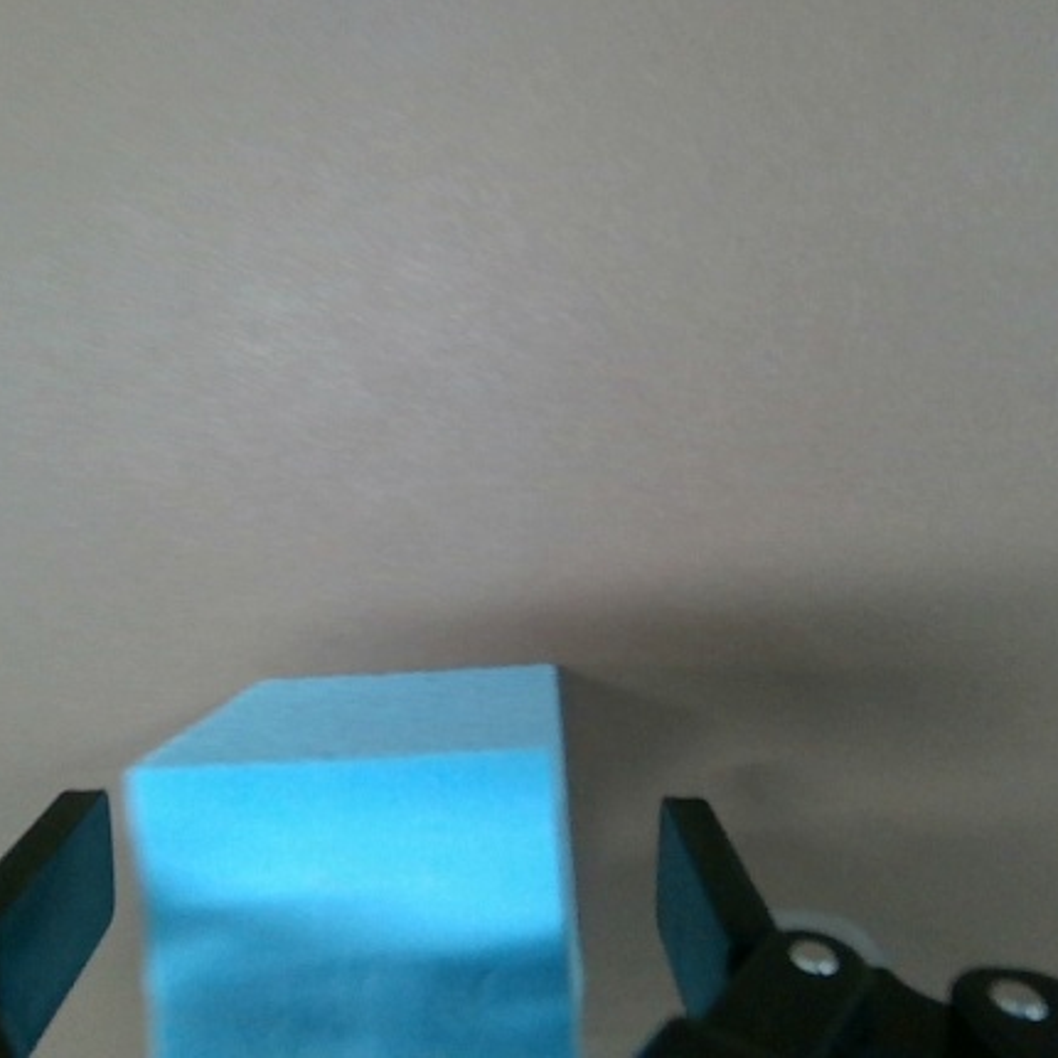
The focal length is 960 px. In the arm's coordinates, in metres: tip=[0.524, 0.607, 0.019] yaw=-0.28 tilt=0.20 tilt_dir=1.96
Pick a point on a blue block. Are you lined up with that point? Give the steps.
Blue block: pixel (353, 862)
Going straight down, the gripper lands at: (393, 817)
Offset right in the image ~ 0.002 m
Offset up in the image ~ 0.007 m (measured parallel to the ground, though from here the point appears below the landing spot)
Image right, in the arm's axes = (cos(yaw), sin(yaw)) = (cos(-0.28), sin(-0.28)) = (0.961, -0.276)
Image up, in the arm's axes = (-sin(yaw), cos(yaw)) = (0.276, 0.961)
Move = offset right * image right + offset up * image up = 0.002 * (0.961, -0.276) + 0.007 * (0.276, 0.961) = (0.004, 0.006) m
New position = tip + move = (0.524, 0.607) + (0.004, 0.006) = (0.528, 0.613) m
Distance to move = sqrt(0.004**2 + 0.006**2) = 0.007 m
Lined up (within 0.02 m)? 0.007 < 0.02, so yes
